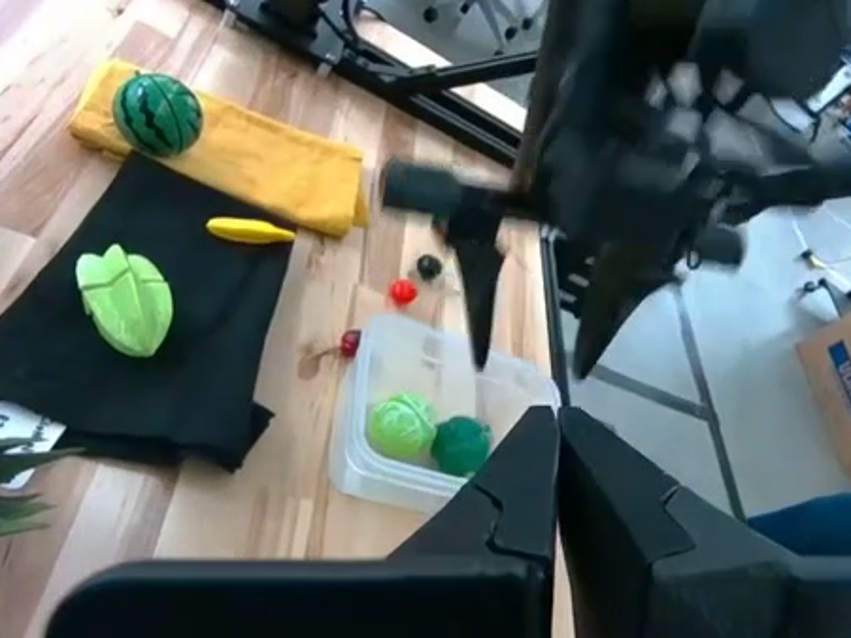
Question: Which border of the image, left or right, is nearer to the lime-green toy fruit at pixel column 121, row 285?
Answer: Left.

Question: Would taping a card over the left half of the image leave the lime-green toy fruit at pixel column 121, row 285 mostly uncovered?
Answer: No.

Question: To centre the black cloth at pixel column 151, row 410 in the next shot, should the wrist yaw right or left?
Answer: Left.

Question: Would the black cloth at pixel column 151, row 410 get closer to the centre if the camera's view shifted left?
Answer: Yes.

